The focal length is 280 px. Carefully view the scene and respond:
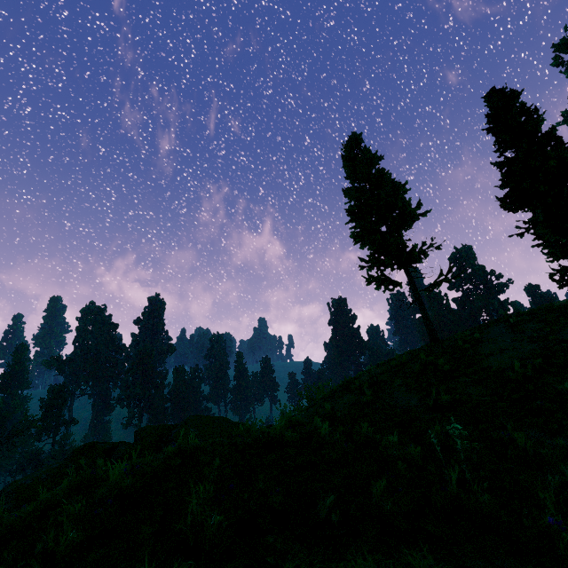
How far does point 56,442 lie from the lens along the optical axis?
68.1 m

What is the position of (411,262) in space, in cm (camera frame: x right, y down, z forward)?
(728, -124, 1623)

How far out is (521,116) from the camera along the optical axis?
19.2 m

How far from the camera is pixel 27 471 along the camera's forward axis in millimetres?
66500

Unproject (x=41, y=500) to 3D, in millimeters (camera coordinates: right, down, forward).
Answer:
(-3589, 3195, 4199)

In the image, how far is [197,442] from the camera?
551 centimetres

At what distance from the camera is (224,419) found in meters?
12.1

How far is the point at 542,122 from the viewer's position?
17.3 m

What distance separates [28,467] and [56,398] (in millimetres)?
15130

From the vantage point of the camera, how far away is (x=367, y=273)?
60.9 feet

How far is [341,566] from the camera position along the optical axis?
1.97 m

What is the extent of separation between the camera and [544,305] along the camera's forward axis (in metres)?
13.2

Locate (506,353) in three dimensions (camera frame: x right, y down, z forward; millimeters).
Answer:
(7724, 2421, 9867)

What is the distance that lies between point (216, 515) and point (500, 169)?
25482 millimetres

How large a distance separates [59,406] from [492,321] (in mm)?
97181
